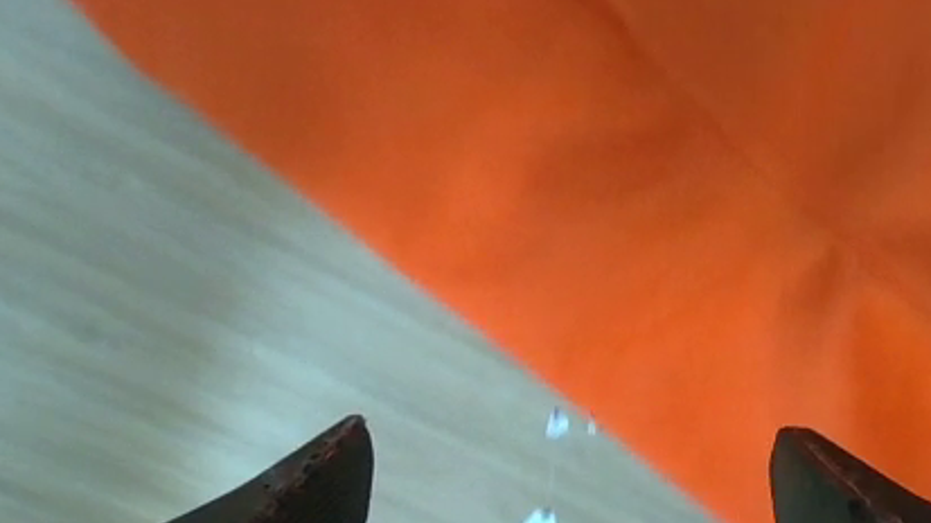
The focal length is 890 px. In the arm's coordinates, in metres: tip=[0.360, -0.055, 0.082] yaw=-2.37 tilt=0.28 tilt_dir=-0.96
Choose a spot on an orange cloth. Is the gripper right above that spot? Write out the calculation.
Orange cloth: at (878, 120)
Spot straight below the gripper: (567, 258)
Offset right in the image ~ 0.065 m
Offset up in the image ~ 0.033 m
Image right, in the arm's axes = (cos(yaw), sin(yaw)) = (cos(-2.37), sin(-2.37)) = (-0.717, -0.697)
Image up, in the arm's axes = (-sin(yaw), cos(yaw)) = (0.697, -0.717)
Move = offset right * image right + offset up * image up = 0.065 * (-0.717, -0.697) + 0.033 * (0.697, -0.717) = (-0.024, -0.069) m
New position = tip + move = (0.360, -0.055) + (-0.024, -0.069) = (0.336, -0.124) m
Length of the move = sqrt((-0.024)**2 + (-0.069)**2) = 0.073 m
Lined up (within 0.02 m)? 0.073 >= 0.02, so no
